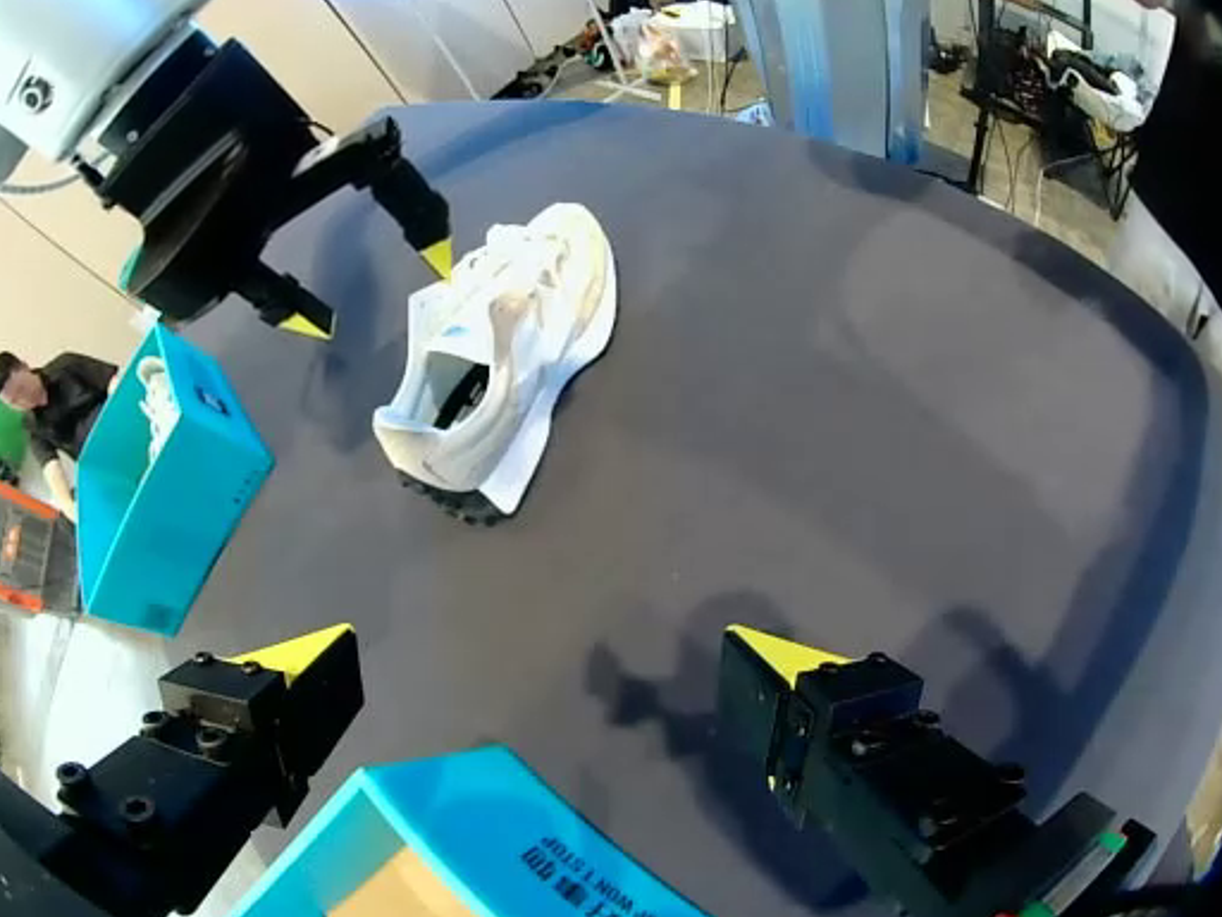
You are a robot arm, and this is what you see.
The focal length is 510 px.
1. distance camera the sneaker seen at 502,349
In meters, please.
The depth is 0.330 meters.
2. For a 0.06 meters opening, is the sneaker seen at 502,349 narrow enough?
nope
